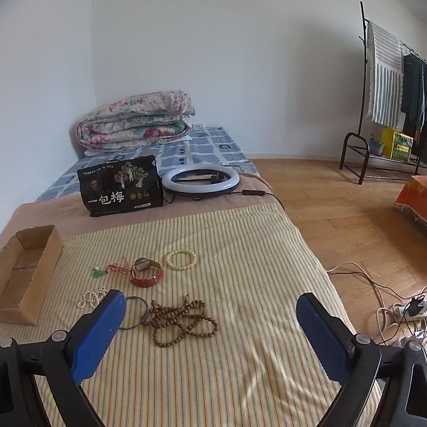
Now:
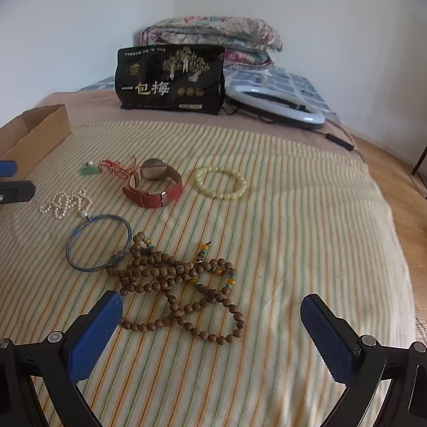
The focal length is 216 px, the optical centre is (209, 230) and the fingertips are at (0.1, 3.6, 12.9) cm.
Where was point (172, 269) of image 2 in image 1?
[175, 312]
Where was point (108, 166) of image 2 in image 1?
[111, 268]
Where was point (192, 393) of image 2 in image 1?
[207, 362]
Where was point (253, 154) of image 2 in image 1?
[195, 233]
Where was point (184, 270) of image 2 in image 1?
[181, 311]
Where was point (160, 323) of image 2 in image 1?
[179, 338]
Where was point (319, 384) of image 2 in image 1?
[269, 340]
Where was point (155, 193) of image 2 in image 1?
[150, 278]
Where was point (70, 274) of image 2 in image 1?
[121, 333]
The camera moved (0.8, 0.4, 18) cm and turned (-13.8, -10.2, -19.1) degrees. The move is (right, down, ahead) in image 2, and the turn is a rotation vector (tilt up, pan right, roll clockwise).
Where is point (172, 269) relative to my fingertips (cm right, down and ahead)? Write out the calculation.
Same point in image 1: (175, 312)
Lens distortion: too large to triangulate
Depth by eye ≈ 15.7 cm
Right of the camera ≈ -2.8 cm
Down from the camera ≈ 3.0 cm
From the fingertips = (right, down, depth) − fingertips = (-2.8, 3.0, 15.7) − (0.1, 3.6, 12.9) = (-2.9, -0.6, 2.8) cm
Between the fingers? no
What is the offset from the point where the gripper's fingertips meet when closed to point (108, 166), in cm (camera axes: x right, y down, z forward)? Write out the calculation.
Same point in image 1: (111, 268)
Lens distortion: large, but it mostly cancels out here
Corrected for the turn = (111, 268) rotated by (13.8, 10.2, 19.1) degrees = (155, 190)
Shift in x = 155 − 108 = 47 px
Pixels from centre = 155 − 209 = -54 px
Depth = (focal length × move right − pixels from centre × move ahead) / shift = (216 × 0.8 − (-54) × 18) / 47 = (172.8 − (-972)) / 47 = 1144.8 / 47 = 24.4 cm
Right of the camera ≈ -12.9 cm
Down from the camera ≈ -8.1 cm
From the fingertips = (right, down, depth) − fingertips = (-12.9, -8.1, 24.4) − (0.1, 3.6, 12.9) = (-13.0, -11.7, 11.5) cm
Between the fingers? no
